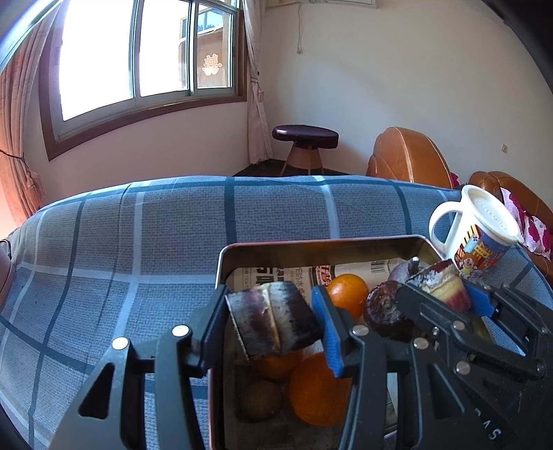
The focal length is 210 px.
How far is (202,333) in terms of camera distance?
0.249 ft

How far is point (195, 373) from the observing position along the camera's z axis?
0.064 meters

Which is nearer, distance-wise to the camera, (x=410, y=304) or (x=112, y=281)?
(x=410, y=304)

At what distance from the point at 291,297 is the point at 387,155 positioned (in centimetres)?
149.8

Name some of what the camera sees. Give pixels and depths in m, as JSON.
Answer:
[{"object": "kiwi", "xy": [259, 402], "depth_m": 0.092}, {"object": "blue checked cloth", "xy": [138, 242], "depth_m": 0.195}, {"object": "dark brown round fruit", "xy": [387, 315], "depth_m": 0.116}, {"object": "open metal tin", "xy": [311, 242], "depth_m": 0.168}, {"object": "stool", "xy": [306, 138], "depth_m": 1.612}]

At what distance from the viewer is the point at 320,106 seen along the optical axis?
1872 millimetres

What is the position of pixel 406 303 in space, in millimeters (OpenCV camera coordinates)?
(79, 38, 99)

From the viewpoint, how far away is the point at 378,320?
118mm

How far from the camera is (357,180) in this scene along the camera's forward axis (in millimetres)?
234

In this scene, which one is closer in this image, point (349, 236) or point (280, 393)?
point (280, 393)

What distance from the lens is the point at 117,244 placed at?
0.628 ft

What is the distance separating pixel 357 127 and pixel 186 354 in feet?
7.692

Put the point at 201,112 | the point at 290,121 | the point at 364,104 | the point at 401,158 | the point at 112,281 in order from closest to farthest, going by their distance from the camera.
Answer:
1. the point at 112,281
2. the point at 401,158
3. the point at 201,112
4. the point at 364,104
5. the point at 290,121

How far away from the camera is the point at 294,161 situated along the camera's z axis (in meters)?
1.828

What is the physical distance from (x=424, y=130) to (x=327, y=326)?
2419 mm

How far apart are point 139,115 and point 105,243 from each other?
1167 millimetres

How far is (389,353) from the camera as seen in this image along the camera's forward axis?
0.065m

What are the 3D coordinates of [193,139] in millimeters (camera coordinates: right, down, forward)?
(-580, -739, 1410)
